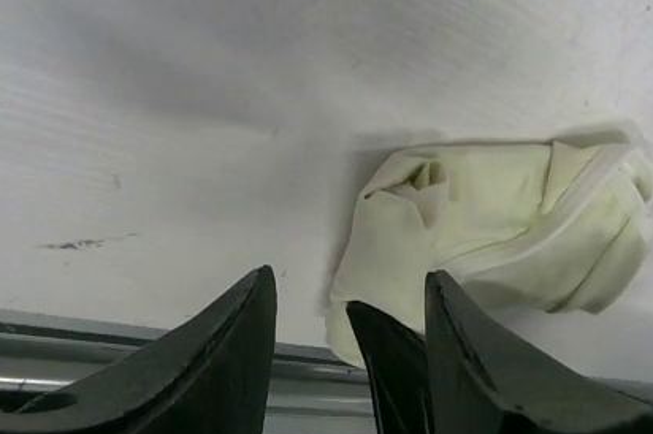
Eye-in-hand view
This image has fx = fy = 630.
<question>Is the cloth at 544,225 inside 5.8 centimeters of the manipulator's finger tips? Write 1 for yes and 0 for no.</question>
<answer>0</answer>
